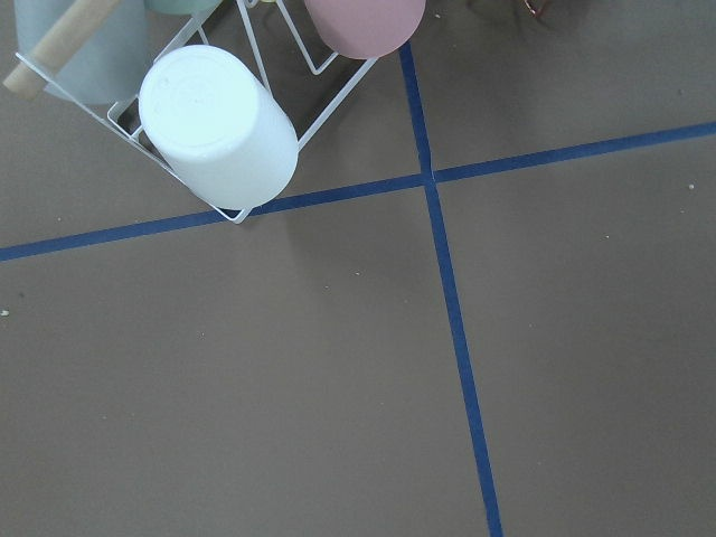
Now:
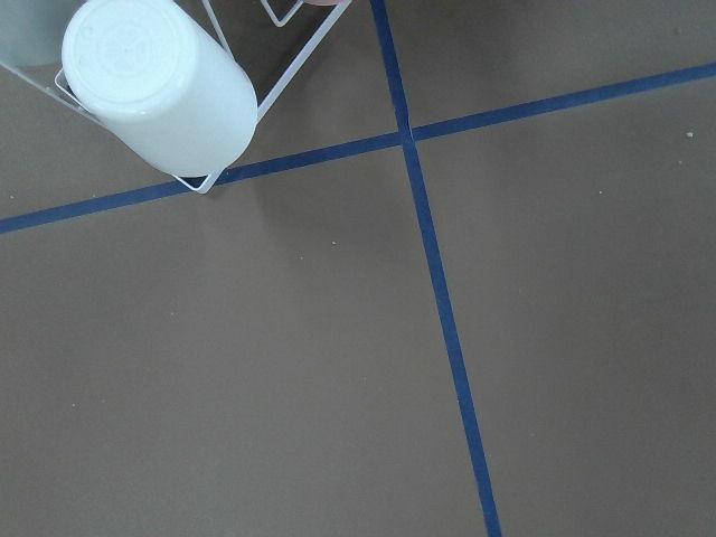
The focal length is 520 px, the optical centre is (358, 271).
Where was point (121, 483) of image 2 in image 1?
[145, 495]
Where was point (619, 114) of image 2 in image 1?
[626, 165]
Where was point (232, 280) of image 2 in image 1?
[260, 305]
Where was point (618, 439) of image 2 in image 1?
[621, 471]
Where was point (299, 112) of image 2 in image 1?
[330, 152]
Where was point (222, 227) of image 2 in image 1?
[253, 255]
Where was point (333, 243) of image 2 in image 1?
[357, 274]
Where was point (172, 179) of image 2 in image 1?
[210, 209]
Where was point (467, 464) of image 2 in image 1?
[476, 490]
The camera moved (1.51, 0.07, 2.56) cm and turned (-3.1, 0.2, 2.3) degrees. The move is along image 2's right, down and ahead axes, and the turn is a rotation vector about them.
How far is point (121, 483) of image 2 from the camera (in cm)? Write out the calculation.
Same point in image 1: (145, 495)
Lens distortion: small
With the camera's turn undone = (145, 495) rotated by (3.1, -0.2, -2.3) degrees = (156, 471)
Parallax in x = 156 - 121 = 35 px
Pixels from centre = 156 - 358 = -202 px
Depth = (focal length × move right - pixels from centre × move ahead) / parallax = (520 × 1.51 - (-202) × 2.56) / 35 = (785.2 - (-517.12)) / 35 = 1302.32 / 35 = 37.2 cm
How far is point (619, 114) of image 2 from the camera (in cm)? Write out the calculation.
Same point in image 1: (626, 165)
Lens distortion: small
With the camera's turn undone = (626, 165) rotated by (3.1, -0.2, -2.3) degrees = (622, 125)
Parallax in y = 125 - 114 = 11 px
Pixels from centre = 125 - 271 = -146 px
Depth = (focal length × move down - pixels from centre × move ahead) / parallax = (520 × 0.07 - (-146) × 2.56) / 11 = (36.4 - (-373.76)) / 11 = 410.16 / 11 = 37.3 cm
